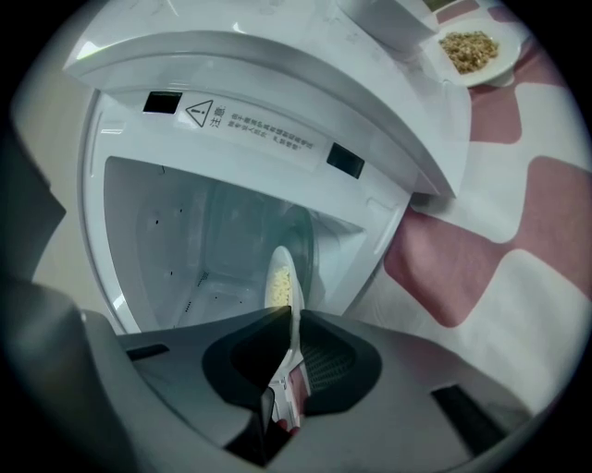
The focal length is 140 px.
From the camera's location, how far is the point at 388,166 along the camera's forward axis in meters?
0.075

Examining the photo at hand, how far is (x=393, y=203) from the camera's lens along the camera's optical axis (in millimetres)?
95

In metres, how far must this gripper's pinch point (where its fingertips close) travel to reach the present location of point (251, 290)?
0.298

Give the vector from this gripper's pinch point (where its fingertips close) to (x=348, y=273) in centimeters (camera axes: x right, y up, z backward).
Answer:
(5.2, 2.1, -0.9)

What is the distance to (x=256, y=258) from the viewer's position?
372mm

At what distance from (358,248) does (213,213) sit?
31.6cm

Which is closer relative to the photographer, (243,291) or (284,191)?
(284,191)

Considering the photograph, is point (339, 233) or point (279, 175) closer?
point (279, 175)

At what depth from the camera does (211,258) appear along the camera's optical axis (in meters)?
0.338

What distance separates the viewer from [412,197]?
4.53 inches

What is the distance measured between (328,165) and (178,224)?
0.845 ft

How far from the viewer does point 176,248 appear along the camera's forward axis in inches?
8.14

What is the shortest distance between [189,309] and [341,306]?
305mm

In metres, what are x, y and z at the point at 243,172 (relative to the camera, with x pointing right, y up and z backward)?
(-0.026, 0.032, -0.063)

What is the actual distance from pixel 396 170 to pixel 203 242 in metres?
0.379

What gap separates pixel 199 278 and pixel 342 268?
1.183ft

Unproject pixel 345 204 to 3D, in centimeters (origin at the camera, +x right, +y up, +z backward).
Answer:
(3.1, 2.0, -8.5)

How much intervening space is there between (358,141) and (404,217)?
0.097m

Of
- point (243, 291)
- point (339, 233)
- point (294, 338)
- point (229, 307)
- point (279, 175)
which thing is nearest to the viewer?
point (279, 175)

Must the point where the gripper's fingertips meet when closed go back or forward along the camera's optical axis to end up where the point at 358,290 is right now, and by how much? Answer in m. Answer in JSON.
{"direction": "forward", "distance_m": 0.026}

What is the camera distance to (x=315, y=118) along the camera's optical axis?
56mm

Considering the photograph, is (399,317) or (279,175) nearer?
(279,175)

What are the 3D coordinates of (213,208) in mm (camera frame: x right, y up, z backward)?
(-191, 66, -293)

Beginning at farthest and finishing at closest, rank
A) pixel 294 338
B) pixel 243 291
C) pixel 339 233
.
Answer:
1. pixel 243 291
2. pixel 339 233
3. pixel 294 338

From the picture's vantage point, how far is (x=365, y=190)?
0.084m

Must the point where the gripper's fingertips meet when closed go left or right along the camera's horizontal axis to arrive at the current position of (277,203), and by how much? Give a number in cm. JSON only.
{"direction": "left", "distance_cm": 3.9}

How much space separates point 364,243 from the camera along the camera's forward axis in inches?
4.08
